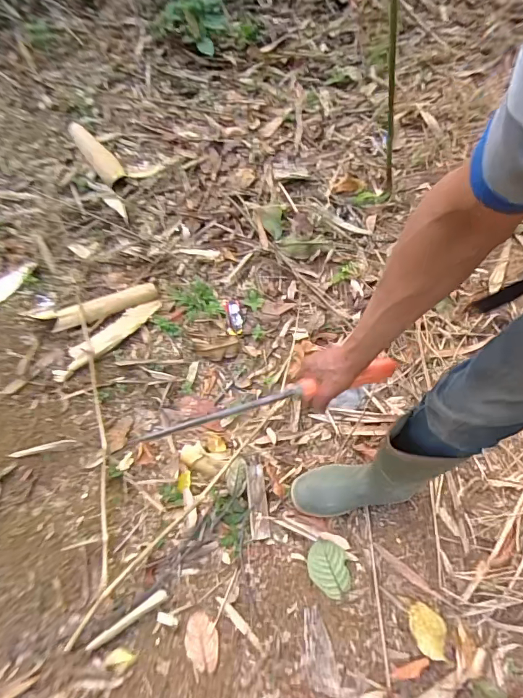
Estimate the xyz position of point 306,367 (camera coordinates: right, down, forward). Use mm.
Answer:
(64, 26, 606)

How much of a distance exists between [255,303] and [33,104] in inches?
56.11

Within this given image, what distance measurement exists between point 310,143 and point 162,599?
1459 millimetres

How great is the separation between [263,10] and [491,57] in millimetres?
1116

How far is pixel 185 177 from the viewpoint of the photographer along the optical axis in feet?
4.747

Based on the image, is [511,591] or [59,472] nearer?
[511,591]

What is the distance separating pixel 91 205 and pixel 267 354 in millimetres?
790

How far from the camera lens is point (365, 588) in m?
0.822

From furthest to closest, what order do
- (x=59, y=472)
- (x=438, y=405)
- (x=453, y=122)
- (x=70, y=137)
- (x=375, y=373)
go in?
1. (x=70, y=137)
2. (x=453, y=122)
3. (x=59, y=472)
4. (x=375, y=373)
5. (x=438, y=405)

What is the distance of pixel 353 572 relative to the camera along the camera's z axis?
2.744 feet

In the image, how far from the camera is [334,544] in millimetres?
858

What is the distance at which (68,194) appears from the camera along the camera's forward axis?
1.415 metres

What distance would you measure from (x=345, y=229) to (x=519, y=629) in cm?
101.6

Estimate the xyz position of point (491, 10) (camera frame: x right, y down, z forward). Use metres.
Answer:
(1.003, -1.476, 1.868)

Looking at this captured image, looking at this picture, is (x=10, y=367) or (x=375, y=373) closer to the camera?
(x=375, y=373)

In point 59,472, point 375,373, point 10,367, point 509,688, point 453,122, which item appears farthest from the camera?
point 453,122

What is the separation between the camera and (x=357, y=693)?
2.459 ft

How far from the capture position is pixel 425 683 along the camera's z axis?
0.749 meters

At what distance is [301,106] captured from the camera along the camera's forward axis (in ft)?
5.397

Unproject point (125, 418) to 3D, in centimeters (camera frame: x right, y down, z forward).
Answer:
(-32.4, 16.5, 101.6)

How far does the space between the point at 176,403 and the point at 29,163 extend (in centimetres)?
113.8

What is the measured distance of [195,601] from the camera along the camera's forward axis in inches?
32.30
